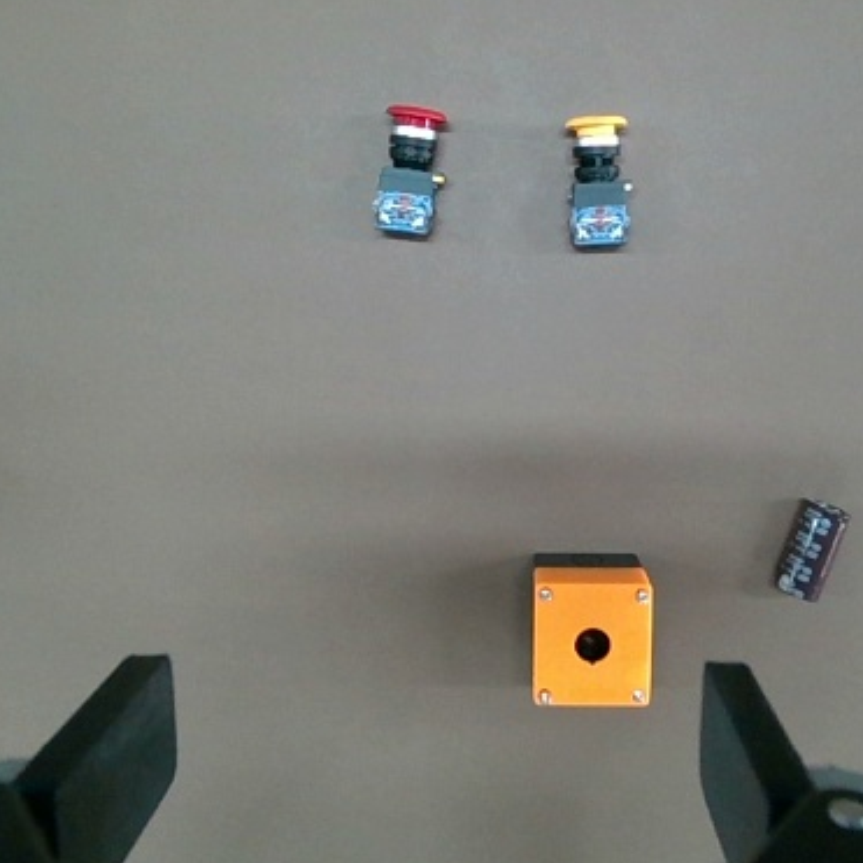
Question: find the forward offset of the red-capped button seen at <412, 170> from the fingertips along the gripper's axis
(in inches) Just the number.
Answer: 16.2

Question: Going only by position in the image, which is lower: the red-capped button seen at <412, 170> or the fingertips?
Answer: the fingertips

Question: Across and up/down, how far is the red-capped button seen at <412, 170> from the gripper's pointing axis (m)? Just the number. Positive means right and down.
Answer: (-0.043, -0.128)

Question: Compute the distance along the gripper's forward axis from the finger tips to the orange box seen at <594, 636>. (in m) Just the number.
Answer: 0.386

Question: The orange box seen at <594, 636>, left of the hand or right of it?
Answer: right

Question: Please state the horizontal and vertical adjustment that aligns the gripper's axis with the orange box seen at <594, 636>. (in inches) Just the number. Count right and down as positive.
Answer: (2.8, 6.4)

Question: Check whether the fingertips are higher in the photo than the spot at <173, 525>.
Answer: no

